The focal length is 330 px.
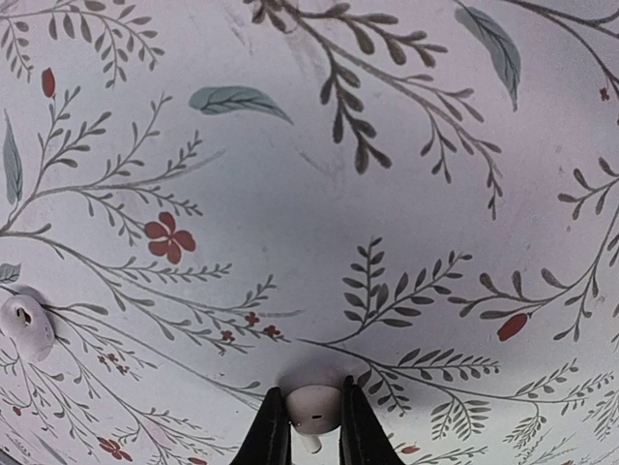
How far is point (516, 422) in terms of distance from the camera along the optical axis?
0.096m

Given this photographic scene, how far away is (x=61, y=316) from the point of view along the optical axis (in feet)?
0.303

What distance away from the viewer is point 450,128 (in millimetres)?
69

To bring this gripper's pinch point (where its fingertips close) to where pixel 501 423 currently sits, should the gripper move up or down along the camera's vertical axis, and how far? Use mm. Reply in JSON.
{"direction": "down", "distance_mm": 21}

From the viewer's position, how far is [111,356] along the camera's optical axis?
0.095 meters

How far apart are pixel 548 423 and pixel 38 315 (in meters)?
0.205

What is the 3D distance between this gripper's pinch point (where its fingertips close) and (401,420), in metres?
0.032

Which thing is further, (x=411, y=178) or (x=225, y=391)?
(x=225, y=391)

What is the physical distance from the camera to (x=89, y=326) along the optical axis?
9.2 centimetres

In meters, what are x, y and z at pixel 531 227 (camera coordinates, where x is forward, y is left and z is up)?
(0.075, -0.059, 0.001)

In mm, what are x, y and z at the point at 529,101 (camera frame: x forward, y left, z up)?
(66, -55, 32)

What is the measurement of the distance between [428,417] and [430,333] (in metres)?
0.036

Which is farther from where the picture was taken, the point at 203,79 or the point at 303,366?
the point at 303,366

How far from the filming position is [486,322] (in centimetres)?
8.3

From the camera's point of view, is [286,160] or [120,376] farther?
[120,376]

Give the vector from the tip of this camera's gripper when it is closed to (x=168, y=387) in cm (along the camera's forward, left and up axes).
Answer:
(0.4, 5.0, -0.1)

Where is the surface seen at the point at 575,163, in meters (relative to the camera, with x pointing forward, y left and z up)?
(0.069, -0.073, 0.018)

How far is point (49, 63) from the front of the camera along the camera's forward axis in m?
0.068

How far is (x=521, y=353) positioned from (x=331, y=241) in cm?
7.3

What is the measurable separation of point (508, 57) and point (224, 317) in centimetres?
10.0

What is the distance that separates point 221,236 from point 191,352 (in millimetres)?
40

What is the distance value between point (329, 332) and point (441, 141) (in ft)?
0.185

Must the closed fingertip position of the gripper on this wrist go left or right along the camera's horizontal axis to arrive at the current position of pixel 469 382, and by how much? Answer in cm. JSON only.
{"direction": "right", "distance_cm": 5.0}

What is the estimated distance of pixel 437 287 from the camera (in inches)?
3.18

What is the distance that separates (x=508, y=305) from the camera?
81mm
